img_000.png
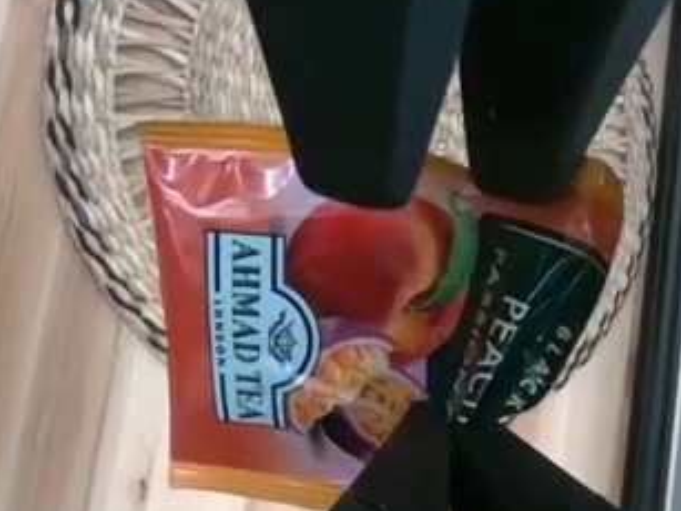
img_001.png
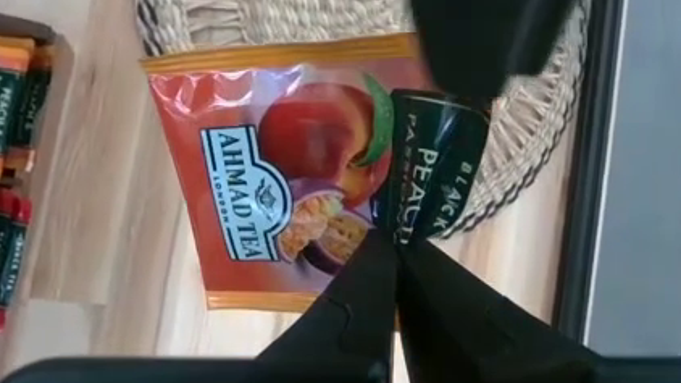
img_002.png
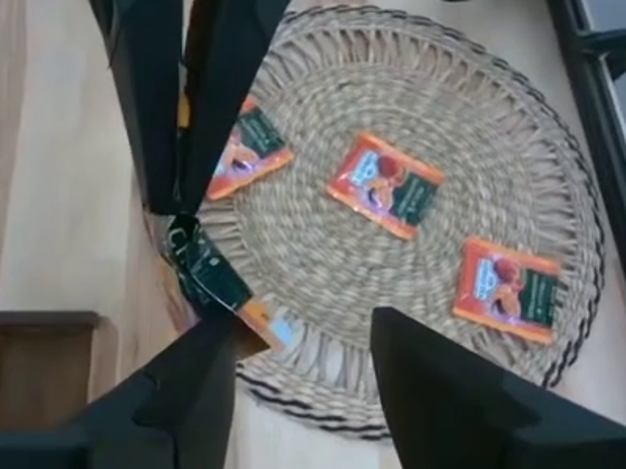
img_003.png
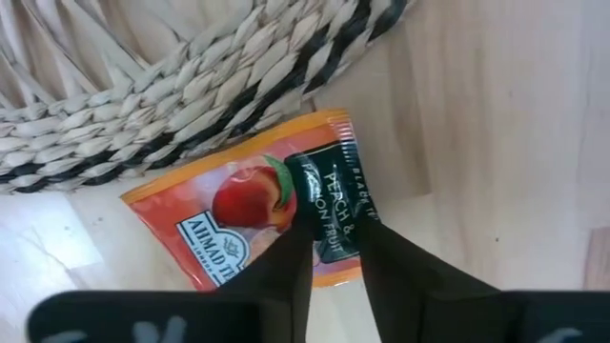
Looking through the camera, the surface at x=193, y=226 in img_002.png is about 4.0 in away.
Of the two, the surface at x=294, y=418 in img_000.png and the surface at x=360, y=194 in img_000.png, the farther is the surface at x=294, y=418 in img_000.png.
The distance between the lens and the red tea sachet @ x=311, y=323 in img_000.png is 4.3 in.
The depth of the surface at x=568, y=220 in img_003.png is 4.0 in.
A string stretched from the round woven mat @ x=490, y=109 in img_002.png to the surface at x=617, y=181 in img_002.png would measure 4.8 in.
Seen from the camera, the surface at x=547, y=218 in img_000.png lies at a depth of 3.8 in.
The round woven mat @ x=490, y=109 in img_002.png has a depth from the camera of 18.7 in.
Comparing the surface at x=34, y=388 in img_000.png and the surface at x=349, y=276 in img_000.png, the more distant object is the surface at x=34, y=388 in img_000.png.
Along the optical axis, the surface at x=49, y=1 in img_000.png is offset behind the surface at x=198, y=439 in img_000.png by 9.2 in.
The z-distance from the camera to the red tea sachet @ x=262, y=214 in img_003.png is 3.9 in.
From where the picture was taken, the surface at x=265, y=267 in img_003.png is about 2.7 in away.
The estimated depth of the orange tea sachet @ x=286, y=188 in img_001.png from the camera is 4.4 in.
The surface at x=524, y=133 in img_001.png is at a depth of 17.4 in.
